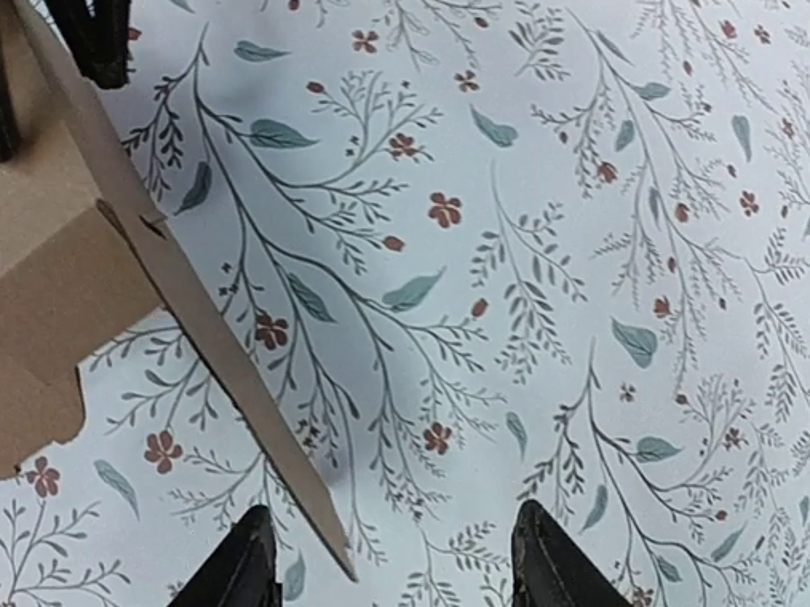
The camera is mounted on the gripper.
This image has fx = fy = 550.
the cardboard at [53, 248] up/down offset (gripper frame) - 0.034 m up
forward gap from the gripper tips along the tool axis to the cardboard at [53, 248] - 0.052 m
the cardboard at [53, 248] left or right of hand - left
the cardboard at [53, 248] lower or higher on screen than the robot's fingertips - higher
